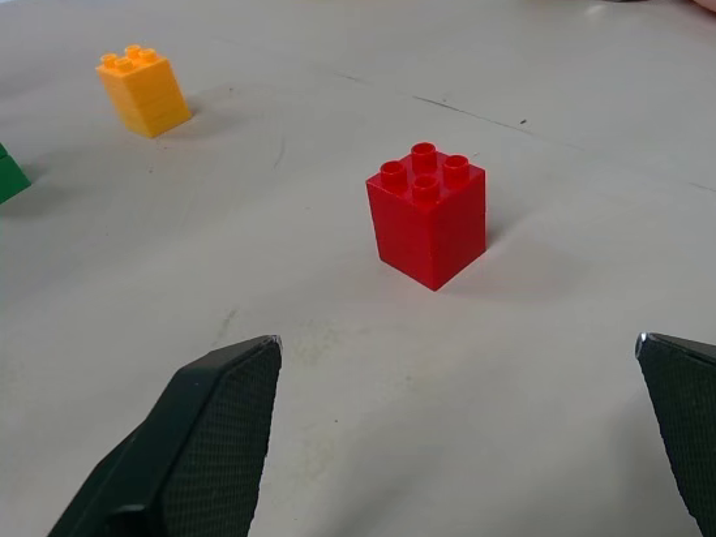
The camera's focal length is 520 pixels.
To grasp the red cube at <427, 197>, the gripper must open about 4.2 centimeters.
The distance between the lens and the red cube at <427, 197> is 17.4 centimeters.
